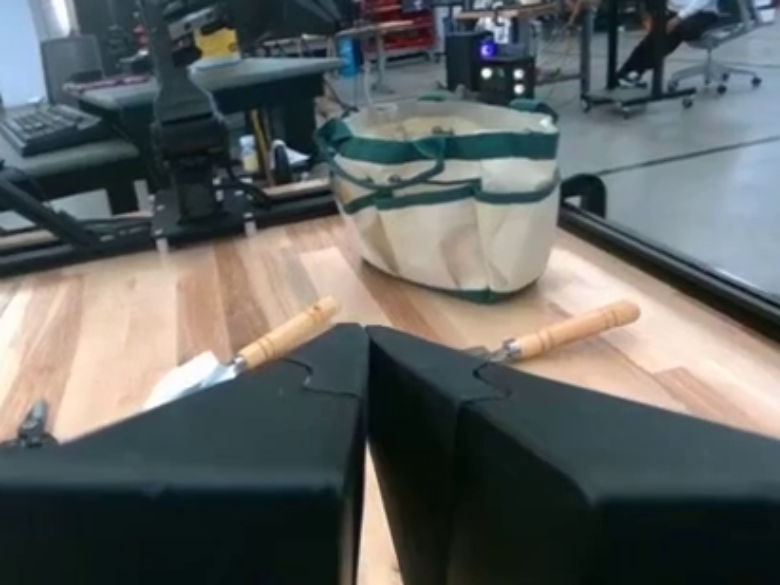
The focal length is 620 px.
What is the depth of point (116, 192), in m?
1.038
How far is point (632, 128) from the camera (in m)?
4.219
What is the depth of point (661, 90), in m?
4.391
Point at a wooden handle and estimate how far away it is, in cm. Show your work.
Position in the image: (581, 327)
Edges: (518, 349), (637, 308)
Size in the image = sqrt((637 - 518)^2 + (349 - 308)^2) = 126 px
True size ≈ 9.3 cm
Depth = focal length * true size / size in the image = 620 * 9.3 / 126 = 45.8 cm
